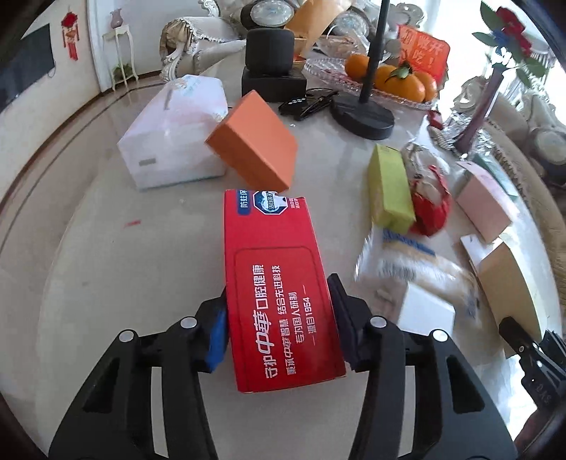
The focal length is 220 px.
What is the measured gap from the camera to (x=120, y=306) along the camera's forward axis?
113mm

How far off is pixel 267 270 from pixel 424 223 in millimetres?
130

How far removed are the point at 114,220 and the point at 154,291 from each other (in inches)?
3.43

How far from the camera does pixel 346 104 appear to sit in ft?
0.901

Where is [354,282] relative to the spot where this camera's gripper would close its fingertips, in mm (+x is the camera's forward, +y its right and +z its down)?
(9, 49, 1)

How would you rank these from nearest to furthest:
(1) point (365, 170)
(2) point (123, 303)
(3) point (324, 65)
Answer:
(2) point (123, 303) → (1) point (365, 170) → (3) point (324, 65)

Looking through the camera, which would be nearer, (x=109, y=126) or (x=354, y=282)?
(x=354, y=282)

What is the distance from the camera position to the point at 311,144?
0.759 feet

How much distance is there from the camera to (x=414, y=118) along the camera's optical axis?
0.336 metres

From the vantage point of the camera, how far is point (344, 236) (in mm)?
162

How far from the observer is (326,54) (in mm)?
479

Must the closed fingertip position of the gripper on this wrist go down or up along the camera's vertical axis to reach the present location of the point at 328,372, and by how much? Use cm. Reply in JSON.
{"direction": "down", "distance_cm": 2.6}

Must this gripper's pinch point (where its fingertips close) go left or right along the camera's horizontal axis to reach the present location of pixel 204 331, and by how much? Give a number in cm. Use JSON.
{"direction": "left", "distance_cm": 3.0}

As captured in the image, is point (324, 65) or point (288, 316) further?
point (324, 65)

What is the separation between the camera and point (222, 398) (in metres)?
0.091

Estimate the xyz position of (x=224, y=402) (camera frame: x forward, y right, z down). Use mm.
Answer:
(90, -32, 97)

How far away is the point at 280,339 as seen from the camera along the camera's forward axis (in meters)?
0.082

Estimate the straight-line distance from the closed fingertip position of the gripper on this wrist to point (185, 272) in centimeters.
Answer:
6.6

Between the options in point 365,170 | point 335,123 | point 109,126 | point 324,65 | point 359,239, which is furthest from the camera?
point 109,126

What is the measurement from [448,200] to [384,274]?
0.076m

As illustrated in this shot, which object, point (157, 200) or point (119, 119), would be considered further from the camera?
point (119, 119)

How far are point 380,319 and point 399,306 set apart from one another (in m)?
0.044

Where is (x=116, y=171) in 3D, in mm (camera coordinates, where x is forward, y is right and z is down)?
(189, -190, -67)

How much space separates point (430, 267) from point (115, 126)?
2.215 meters

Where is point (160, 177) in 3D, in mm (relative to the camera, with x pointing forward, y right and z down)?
(168, -109, -46)

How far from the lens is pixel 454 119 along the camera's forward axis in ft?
1.038

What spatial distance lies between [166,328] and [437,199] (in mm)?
207
